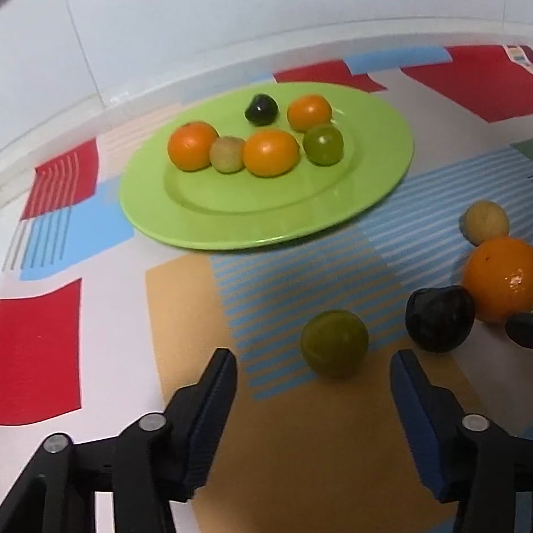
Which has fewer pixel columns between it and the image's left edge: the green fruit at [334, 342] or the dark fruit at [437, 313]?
the green fruit
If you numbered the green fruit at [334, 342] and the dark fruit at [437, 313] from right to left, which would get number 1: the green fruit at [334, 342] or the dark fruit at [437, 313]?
the dark fruit
